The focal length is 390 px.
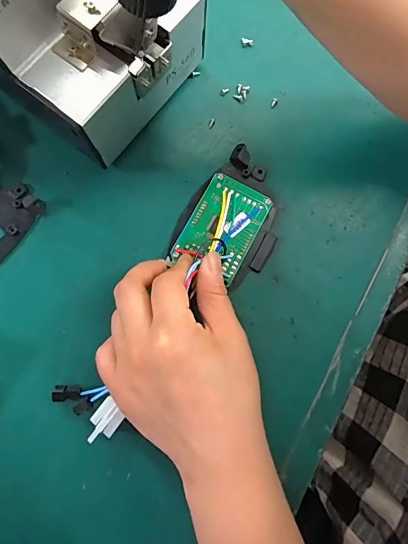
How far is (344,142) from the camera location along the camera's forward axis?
11.97 inches

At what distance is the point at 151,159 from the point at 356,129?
0.170m

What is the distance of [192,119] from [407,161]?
17.7 cm

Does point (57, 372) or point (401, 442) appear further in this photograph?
point (401, 442)

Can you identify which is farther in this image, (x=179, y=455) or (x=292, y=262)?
(x=292, y=262)

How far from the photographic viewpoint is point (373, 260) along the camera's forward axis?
29.5 centimetres

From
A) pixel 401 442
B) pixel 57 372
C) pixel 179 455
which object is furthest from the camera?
pixel 401 442

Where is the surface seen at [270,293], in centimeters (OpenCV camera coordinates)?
(4.8, 1.2, 29.1)

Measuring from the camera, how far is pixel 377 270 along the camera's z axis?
0.295 metres

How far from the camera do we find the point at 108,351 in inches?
10.07

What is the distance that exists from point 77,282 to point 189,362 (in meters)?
0.117

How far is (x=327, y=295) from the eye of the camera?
0.960 feet

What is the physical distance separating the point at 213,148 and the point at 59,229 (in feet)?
0.441

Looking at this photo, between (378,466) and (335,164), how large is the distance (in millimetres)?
255

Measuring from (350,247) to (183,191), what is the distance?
134 mm

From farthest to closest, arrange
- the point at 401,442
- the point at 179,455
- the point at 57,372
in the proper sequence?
the point at 401,442 → the point at 57,372 → the point at 179,455

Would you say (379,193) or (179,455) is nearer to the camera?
(179,455)

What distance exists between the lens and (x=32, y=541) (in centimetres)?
26.9

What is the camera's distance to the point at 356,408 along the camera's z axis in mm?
390

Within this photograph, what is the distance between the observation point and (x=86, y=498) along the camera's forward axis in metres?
0.275

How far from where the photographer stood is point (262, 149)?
0.977ft

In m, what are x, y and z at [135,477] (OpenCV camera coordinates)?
(-0.046, 0.131, 0.285)

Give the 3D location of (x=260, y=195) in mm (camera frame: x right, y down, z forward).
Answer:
(43, -60, 287)
